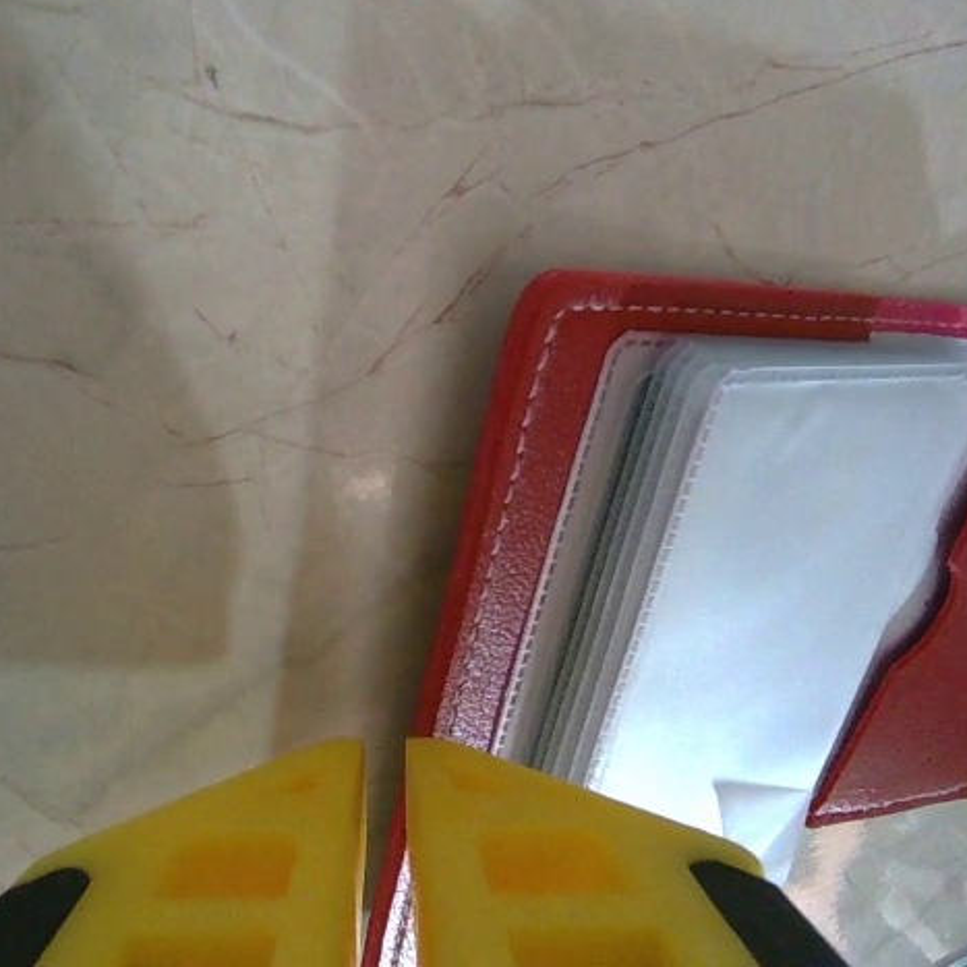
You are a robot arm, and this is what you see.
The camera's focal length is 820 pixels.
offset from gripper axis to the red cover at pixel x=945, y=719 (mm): right 111 and down 42
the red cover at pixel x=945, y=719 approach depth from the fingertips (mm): 54
